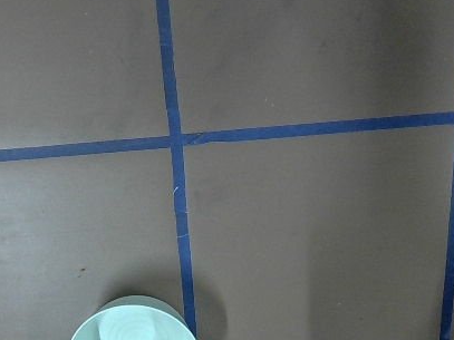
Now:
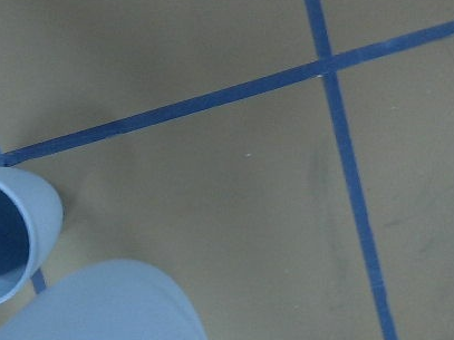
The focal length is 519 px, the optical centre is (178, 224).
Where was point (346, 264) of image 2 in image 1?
[140, 17]
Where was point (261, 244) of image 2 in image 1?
out of view
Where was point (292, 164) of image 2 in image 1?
out of view
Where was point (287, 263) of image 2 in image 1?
[87, 5]
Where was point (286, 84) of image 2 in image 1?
out of view
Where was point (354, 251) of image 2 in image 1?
[149, 5]
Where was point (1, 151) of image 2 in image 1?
out of view
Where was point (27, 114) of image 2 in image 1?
out of view
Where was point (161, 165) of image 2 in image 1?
out of view
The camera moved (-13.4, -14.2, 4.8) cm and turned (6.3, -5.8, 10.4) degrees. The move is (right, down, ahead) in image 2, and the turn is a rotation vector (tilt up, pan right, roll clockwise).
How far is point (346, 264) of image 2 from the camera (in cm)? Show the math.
Same point in image 1: (140, 17)
Lens distortion: small
Corrected for the turn = (140, 17) rotated by (-6.3, 5.8, -10.4) degrees = (163, 86)
Shift in x = 163 − 346 = -183 px
Pixels from centre = 163 − 178 = -15 px
Depth = (focal length × move right − pixels from centre × move ahead) / shift = (519 × (-13.4) − (-15) × 4.8) / (-183) = (-6954.6 − (-72)) / (-183) = -6882.6 / (-183) = 37.6 cm
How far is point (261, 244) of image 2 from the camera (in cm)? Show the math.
Same point in image 1: out of view, so can't triangulate
Depth ≈ 37.7 cm
